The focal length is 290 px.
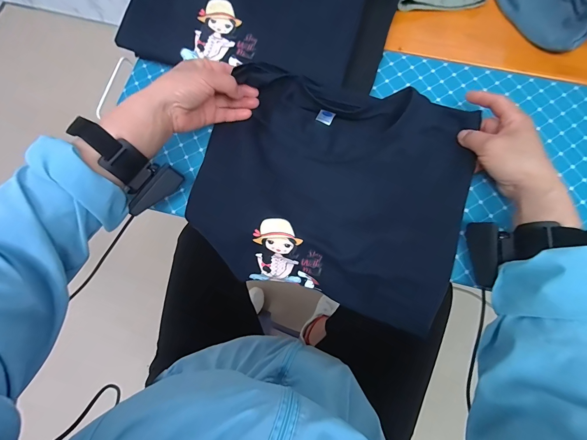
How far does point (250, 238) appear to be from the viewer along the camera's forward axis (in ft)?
1.127

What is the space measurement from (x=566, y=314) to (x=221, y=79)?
1.300 ft

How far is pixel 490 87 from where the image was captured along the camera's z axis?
395 millimetres

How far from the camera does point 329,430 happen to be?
21.2 cm

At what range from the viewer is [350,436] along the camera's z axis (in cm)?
21.5

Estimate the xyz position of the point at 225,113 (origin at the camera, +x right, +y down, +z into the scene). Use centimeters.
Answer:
(-8.8, -13.7, 38.1)

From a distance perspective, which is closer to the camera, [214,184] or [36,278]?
[36,278]

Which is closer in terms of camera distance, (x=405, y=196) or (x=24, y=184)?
(x=24, y=184)

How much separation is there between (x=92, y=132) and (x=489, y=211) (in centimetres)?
44.4

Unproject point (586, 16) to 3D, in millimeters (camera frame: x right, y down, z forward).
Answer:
(397, -276, 400)

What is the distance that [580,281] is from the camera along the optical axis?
0.795 feet

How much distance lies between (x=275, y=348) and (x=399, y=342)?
25.3 centimetres

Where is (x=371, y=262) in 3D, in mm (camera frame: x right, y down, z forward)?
(87, 48, 331)

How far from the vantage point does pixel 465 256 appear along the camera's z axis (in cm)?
33.8

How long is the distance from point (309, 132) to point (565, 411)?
1.141 feet

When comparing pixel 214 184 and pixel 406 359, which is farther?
pixel 406 359

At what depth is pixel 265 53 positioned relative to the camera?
0.396 metres

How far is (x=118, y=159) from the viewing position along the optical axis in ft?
0.959

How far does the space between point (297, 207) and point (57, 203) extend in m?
0.230

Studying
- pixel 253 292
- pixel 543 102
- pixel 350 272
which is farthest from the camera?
pixel 253 292

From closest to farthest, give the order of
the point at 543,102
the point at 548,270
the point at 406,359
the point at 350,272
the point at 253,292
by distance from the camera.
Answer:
the point at 548,270 < the point at 350,272 < the point at 543,102 < the point at 406,359 < the point at 253,292

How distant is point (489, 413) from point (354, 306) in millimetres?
149

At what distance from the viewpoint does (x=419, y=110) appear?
367mm
